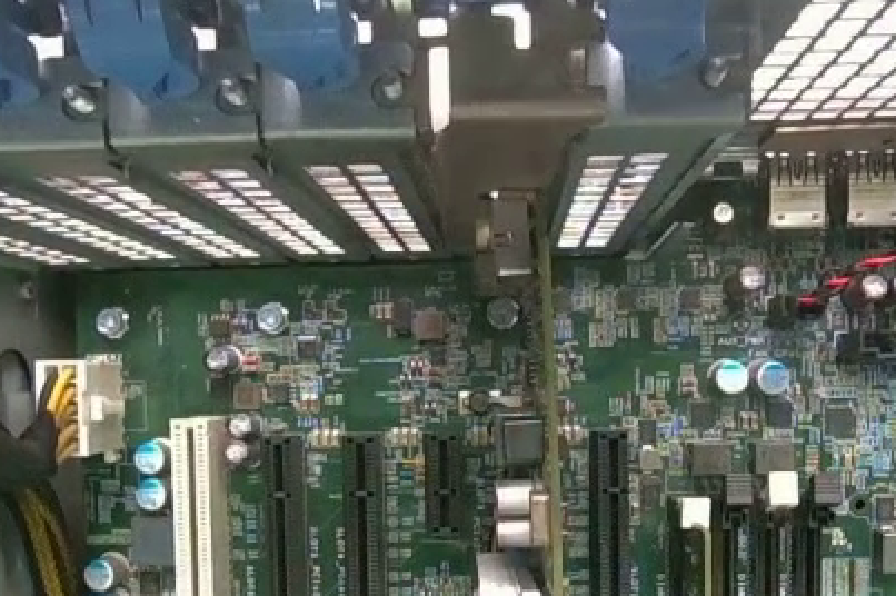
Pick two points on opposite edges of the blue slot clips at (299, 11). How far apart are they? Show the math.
Actual size ≈ 1.3 cm
Edges: (245, 18), (353, 5)
Apparent size = √((353 − 245)² + (18 − 5)²) = 109 px
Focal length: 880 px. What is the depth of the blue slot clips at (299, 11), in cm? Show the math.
Distance from the camera = focal length × actual size ÷ apparent size = 880 × 1.3 ÷ 109 = 10.5 cm
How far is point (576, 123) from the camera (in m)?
0.112
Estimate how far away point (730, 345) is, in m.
0.218
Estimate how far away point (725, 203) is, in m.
0.208
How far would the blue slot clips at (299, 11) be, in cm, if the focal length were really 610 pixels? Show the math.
Distance from the camera = focal length × actual size ÷ apparent size = 610 × 1.3 ÷ 109 = 7.3 cm
